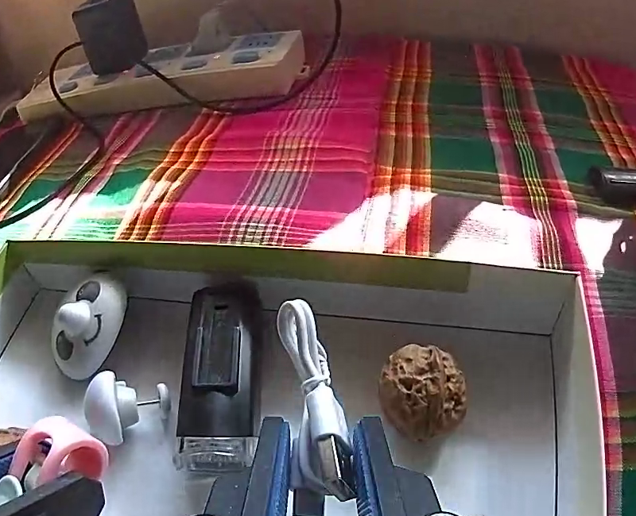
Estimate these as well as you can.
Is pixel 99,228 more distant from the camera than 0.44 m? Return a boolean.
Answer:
False
